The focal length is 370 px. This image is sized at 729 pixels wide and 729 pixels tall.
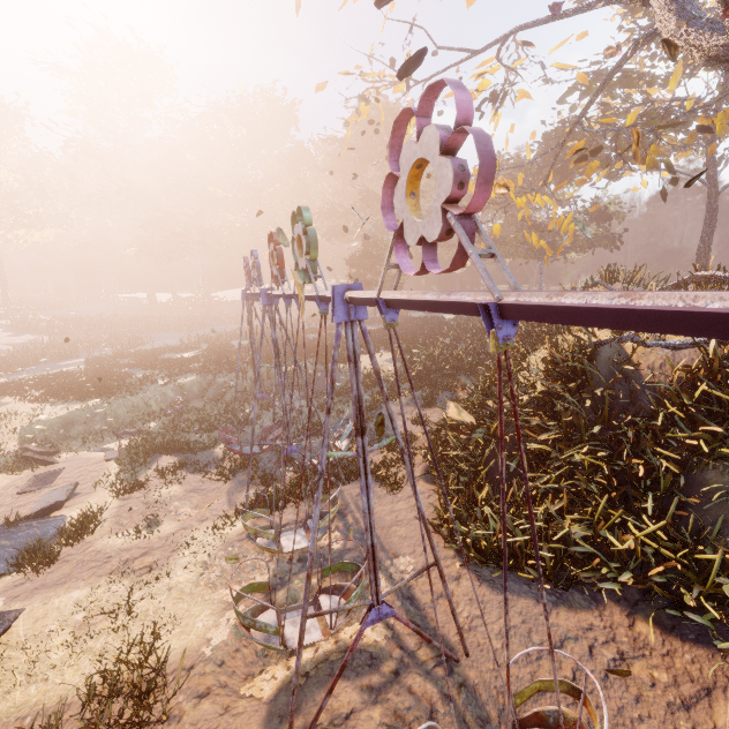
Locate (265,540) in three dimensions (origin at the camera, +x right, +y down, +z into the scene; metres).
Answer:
(-2.40, 4.28, 9.01)

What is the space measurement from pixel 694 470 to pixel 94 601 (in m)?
12.7

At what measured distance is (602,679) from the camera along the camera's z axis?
5.83 m

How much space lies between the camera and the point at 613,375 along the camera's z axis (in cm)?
859

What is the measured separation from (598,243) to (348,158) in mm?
31511

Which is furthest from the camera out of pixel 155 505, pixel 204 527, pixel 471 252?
pixel 155 505

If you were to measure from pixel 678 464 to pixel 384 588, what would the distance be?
262 inches

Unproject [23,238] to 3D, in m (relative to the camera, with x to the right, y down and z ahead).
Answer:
(-49.84, -18.52, 54.16)

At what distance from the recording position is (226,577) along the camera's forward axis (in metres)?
8.62

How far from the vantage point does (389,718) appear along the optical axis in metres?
5.43

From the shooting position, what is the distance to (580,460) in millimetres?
8250

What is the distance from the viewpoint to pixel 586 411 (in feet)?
29.1

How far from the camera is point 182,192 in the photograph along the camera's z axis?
56.3 meters

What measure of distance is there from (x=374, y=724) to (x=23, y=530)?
1107 cm

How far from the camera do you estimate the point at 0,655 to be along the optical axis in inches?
274

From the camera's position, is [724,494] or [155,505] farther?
[155,505]

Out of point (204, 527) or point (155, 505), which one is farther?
point (155, 505)

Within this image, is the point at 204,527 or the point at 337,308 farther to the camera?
the point at 204,527

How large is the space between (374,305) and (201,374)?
2332 centimetres

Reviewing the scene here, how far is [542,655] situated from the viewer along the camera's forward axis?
620 cm

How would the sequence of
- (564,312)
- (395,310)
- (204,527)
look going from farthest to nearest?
(204,527), (395,310), (564,312)

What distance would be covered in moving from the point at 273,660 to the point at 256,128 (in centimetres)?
7169

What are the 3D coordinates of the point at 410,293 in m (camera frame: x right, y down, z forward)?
(0.35, -0.55, 2.86)
